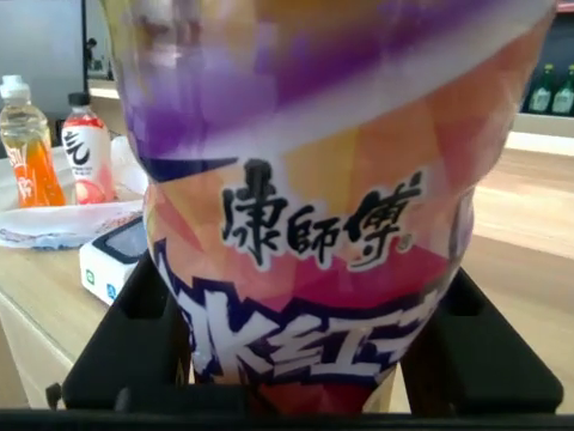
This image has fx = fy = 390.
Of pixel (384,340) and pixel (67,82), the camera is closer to pixel (384,340).
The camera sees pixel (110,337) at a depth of 7.5 cm.
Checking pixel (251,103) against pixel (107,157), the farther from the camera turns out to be pixel (107,157).
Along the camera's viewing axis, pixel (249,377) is 7.5 cm out.
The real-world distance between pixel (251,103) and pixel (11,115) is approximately 64.6 cm.
